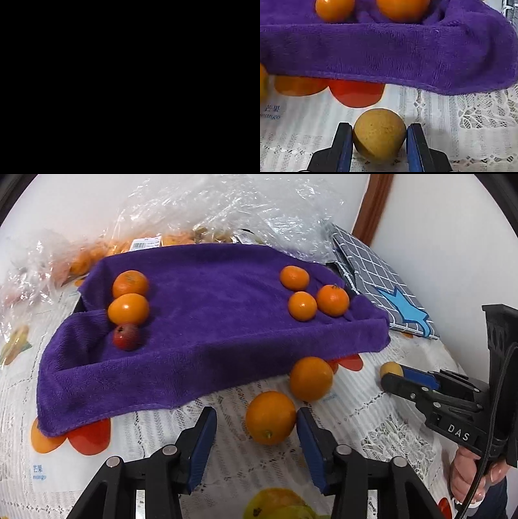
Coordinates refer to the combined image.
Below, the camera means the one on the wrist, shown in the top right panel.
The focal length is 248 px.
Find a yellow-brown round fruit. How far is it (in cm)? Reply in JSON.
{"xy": [380, 134], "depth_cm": 10.8}
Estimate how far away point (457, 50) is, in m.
0.14
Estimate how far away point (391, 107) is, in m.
0.15
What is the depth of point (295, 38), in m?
0.15
